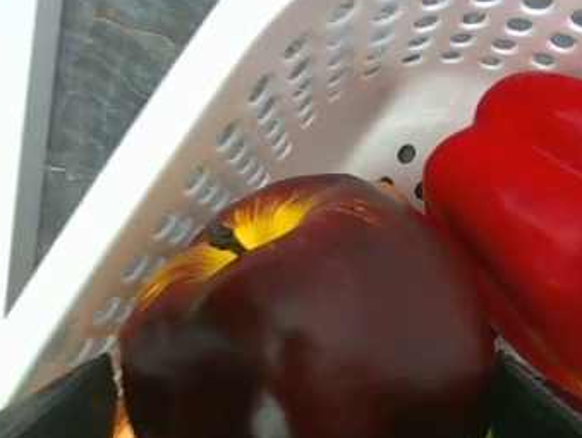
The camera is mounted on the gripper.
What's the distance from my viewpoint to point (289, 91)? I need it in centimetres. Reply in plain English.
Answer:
Estimated at 15.5 centimeters.
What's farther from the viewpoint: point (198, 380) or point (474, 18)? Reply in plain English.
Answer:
Point (474, 18) is more distant.
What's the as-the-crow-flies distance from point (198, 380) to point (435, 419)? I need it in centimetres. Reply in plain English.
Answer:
Somewhere around 4.2 centimeters.
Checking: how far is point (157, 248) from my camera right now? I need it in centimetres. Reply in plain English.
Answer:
14.8 centimeters, roughly.
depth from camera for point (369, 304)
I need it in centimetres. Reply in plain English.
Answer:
Somewhere near 11.3 centimeters.
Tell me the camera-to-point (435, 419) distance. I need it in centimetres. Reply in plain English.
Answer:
It's roughly 11.5 centimeters from the lens.
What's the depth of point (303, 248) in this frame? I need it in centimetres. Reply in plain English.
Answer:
About 11.6 centimeters from the camera.
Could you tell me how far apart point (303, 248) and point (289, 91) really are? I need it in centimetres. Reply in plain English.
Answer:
approx 5.1 centimeters
